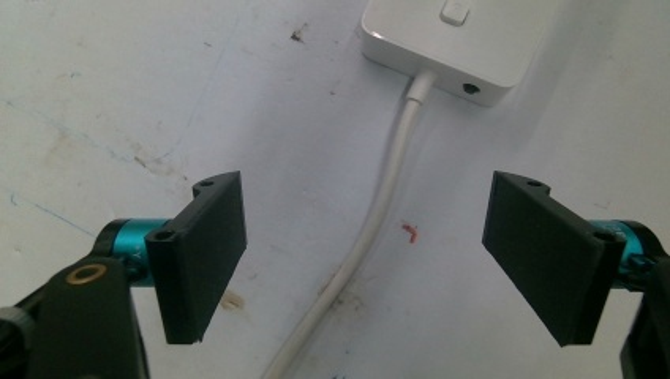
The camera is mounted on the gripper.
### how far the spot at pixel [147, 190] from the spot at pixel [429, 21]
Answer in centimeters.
19.1 centimeters

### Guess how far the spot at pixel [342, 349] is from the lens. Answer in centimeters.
19.2 centimeters

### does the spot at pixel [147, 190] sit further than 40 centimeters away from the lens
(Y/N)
N

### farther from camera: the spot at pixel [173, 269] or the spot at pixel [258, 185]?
the spot at pixel [258, 185]

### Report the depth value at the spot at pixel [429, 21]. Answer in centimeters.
17.1 centimeters

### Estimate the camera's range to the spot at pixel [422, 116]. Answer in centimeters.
19.8 centimeters

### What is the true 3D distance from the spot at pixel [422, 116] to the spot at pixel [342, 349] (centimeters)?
14.1 centimeters

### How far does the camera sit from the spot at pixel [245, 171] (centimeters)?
20.8 centimeters

